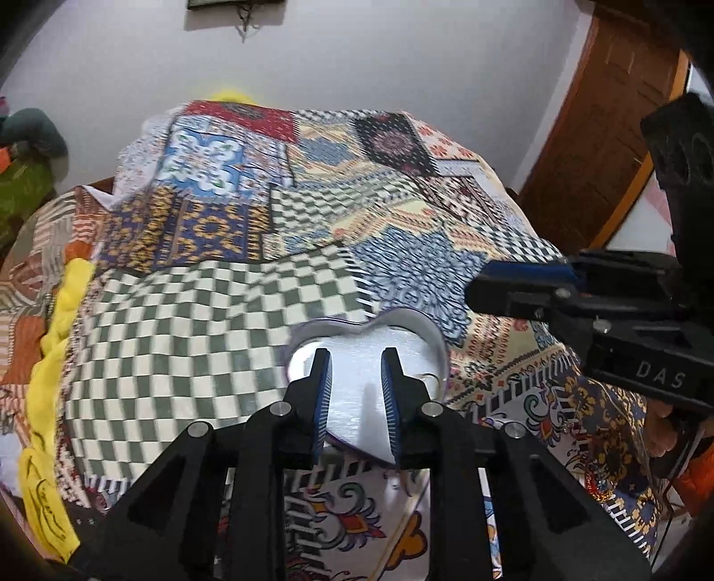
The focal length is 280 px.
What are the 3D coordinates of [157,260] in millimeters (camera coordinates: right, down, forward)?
(-202, -28, 222)

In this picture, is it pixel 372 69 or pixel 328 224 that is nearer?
pixel 328 224

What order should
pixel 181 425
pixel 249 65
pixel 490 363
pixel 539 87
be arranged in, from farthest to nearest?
1. pixel 539 87
2. pixel 249 65
3. pixel 490 363
4. pixel 181 425

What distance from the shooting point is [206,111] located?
14.67 inches

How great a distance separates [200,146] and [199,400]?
0.356 metres

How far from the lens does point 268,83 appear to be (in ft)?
2.960

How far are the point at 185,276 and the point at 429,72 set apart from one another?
1476 mm

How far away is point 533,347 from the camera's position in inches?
7.04

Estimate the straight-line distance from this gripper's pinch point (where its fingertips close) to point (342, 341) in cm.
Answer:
4.5

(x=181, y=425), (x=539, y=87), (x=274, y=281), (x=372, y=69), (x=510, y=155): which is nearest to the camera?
(x=181, y=425)

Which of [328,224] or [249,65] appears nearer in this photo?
[328,224]

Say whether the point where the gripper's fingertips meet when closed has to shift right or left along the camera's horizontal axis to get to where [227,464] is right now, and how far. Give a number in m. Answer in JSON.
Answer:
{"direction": "left", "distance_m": 0.037}

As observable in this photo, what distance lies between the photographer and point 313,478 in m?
0.136

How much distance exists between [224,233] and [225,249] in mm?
38

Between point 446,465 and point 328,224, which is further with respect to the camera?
point 328,224

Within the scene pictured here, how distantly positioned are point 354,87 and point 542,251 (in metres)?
1.185

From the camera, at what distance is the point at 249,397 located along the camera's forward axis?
15.9cm

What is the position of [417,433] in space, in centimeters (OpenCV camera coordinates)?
(1.8, 4.3, 7.2)

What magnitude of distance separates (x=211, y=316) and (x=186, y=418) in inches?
3.15

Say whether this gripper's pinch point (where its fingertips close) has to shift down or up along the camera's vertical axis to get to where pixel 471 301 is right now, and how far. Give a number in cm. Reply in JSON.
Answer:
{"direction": "up", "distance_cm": 2.8}

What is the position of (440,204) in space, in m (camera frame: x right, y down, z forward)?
(0.116, -0.118, 0.364)

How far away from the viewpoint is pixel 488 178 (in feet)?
1.816

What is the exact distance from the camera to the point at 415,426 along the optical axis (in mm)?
74

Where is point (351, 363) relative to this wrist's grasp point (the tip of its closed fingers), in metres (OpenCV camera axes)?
(-0.003, 0.012, 0.034)

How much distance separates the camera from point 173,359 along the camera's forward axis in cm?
15.0

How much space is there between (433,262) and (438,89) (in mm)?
1418

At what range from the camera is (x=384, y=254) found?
0.243 metres
